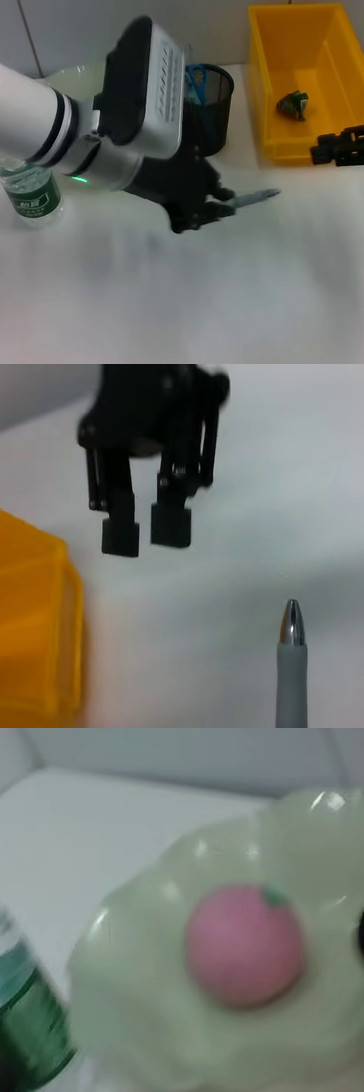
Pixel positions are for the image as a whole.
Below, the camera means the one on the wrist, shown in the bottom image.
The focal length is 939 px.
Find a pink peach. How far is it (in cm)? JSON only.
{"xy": [243, 944], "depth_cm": 47.4}
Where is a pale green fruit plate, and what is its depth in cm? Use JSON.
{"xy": [140, 994], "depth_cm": 52.4}
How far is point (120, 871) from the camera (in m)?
0.70
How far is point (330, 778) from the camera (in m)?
0.63
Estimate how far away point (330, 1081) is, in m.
0.44
